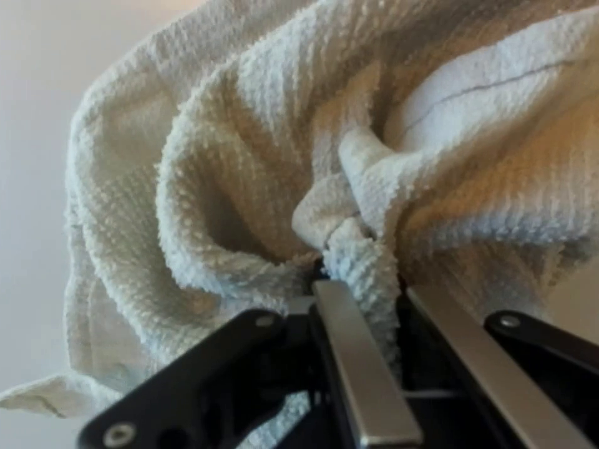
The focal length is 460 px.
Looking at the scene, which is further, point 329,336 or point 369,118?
point 369,118

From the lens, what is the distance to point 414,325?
0.114m

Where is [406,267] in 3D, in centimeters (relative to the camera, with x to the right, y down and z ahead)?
(3.2, 1.3, 13.8)

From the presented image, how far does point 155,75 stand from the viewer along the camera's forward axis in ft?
0.501

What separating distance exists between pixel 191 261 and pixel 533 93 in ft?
0.324

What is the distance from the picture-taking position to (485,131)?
12.0cm

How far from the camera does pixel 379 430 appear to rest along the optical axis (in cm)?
7.1

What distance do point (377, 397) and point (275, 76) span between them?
93 mm

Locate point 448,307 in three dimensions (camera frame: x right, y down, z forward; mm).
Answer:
(35, 20, 111)

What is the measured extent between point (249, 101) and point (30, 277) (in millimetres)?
164

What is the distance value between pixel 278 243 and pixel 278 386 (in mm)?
49

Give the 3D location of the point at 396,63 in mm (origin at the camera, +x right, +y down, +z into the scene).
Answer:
(29, -49, 140)

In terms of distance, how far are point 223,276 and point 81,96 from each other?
0.386ft

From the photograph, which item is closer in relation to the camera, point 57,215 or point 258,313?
point 258,313

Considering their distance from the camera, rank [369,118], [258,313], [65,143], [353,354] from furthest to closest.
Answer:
[65,143] > [369,118] > [258,313] > [353,354]

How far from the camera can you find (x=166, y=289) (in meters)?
0.148

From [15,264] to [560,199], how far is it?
0.237m

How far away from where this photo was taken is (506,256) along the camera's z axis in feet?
0.453

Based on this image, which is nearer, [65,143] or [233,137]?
[233,137]

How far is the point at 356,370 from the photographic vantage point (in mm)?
86

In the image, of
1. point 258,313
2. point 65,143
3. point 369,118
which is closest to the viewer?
point 258,313

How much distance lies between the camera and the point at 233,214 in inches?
5.58

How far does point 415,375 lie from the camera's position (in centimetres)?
11.8
